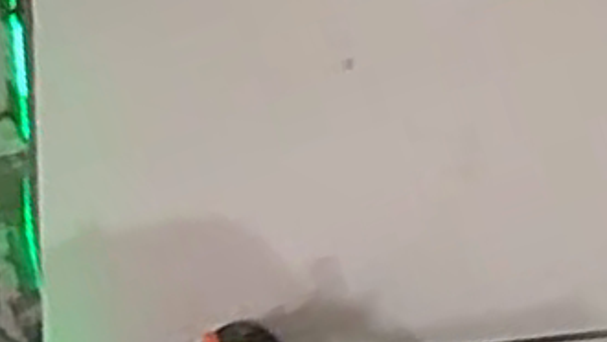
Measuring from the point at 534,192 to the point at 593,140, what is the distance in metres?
0.03

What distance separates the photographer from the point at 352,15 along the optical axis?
427mm

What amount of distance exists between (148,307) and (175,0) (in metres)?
0.11

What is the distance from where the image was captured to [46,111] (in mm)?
434

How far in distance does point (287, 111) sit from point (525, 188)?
91 mm

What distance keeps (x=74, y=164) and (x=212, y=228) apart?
5.6cm

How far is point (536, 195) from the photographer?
420 millimetres

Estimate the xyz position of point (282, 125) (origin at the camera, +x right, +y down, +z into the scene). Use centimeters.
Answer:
(-0.7, -1.6, 42.2)

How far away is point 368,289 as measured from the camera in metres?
0.41

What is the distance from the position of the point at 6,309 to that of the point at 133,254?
0.07 metres

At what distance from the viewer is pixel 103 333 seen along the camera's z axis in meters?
0.42

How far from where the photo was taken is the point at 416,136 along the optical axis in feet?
1.38

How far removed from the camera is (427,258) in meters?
0.41

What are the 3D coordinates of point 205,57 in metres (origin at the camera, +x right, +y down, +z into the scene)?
(-0.036, -0.042, 0.429)

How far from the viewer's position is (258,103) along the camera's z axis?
0.42 meters

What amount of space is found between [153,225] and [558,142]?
0.15 meters

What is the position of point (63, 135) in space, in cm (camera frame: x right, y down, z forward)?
(-8.7, -1.3, 43.1)

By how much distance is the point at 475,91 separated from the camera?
0.43 metres
